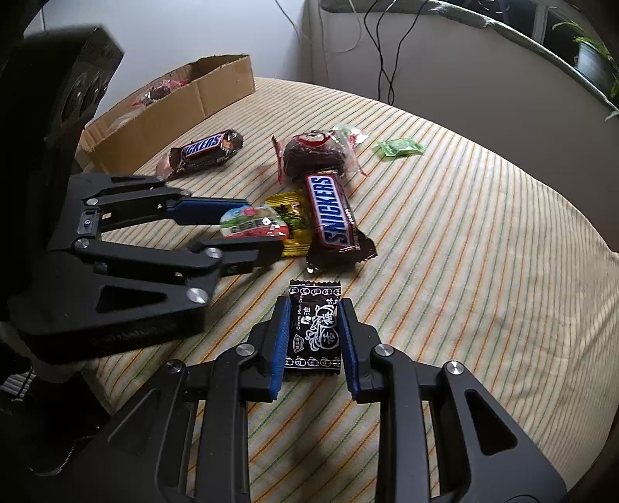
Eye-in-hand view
Can you tell if the black-and-white patterned candy sachet at pixel 314,328 is more than 9in away from the camera? -> nope
Give the depth of the point at 442,332 relative to the camera. Answer in inches. A rough figure will do. -> 5in
nearer the camera? the point at 149,241 or the point at 464,69 -> the point at 149,241
